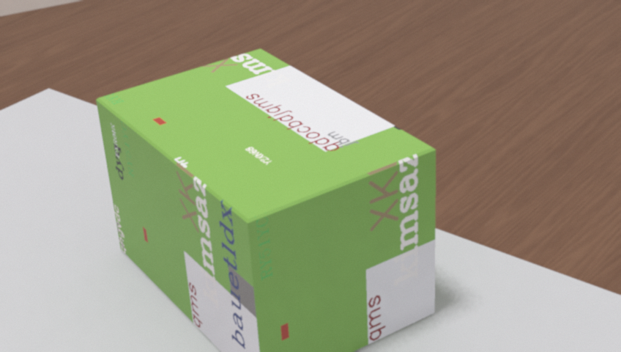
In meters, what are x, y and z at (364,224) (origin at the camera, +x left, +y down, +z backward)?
(-0.018, 0.016, -0.363)

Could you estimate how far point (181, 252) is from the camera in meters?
0.39

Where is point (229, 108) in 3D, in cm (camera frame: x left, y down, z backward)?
(3.0, -2.5, -40.3)

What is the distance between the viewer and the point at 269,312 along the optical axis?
0.35m

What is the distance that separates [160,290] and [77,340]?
41mm

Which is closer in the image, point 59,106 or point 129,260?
point 129,260

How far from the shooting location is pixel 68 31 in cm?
324.8

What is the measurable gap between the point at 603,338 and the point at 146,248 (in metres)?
0.17

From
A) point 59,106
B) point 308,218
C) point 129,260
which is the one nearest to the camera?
point 308,218

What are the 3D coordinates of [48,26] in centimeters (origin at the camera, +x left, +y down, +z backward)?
(79.6, -45.3, -329.3)

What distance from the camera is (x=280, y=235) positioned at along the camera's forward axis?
0.34 m

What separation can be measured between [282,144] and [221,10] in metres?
3.01

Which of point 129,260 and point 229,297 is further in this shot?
point 129,260

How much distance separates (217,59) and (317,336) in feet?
8.79

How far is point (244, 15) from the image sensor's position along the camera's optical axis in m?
3.29

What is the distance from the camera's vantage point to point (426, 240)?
15.12 inches

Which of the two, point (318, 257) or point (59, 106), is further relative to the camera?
point (59, 106)

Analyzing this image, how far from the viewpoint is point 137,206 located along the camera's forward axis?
0.42 metres

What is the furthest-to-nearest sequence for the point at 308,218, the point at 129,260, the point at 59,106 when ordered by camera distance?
the point at 59,106 → the point at 129,260 → the point at 308,218

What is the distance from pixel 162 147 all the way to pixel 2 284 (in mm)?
106

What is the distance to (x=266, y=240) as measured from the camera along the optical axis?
34.1 cm

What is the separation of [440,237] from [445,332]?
0.06 meters

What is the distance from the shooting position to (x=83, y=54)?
3.09 m
